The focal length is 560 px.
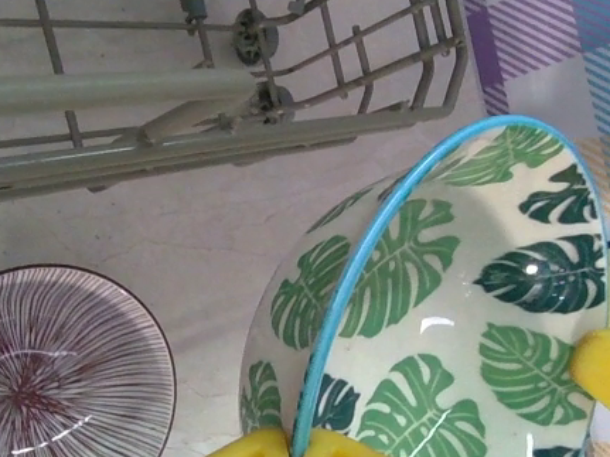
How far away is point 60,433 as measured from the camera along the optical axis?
0.852 ft

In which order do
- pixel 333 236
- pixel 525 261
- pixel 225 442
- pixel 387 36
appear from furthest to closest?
pixel 387 36
pixel 225 442
pixel 525 261
pixel 333 236

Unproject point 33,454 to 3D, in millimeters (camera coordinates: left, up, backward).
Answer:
(127, -105, -250)

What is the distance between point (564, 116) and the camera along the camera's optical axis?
614mm

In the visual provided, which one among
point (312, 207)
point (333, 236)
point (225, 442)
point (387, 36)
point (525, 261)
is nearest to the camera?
point (333, 236)

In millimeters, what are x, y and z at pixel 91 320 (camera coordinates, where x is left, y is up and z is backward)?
(102, -44, -261)

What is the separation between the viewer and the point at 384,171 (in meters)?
0.467

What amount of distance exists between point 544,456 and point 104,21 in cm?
30.3

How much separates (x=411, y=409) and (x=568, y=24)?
22.09 inches

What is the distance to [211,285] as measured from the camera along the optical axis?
0.342 metres

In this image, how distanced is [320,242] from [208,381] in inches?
9.92

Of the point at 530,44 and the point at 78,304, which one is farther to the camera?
the point at 530,44

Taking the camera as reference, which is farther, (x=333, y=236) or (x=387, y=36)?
(x=387, y=36)

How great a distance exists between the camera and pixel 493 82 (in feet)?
2.177

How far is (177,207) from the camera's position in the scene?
13.18 inches

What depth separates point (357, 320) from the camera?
0.507 ft

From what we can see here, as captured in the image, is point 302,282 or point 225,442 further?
point 225,442

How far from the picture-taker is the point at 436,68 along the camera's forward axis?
0.541 meters

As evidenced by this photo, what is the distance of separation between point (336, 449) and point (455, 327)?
99 mm

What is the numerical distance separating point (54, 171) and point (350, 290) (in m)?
0.091

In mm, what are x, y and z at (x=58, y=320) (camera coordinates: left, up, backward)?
(118, -44, -260)

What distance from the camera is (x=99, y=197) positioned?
303 mm

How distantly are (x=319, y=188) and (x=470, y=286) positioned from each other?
0.836ft
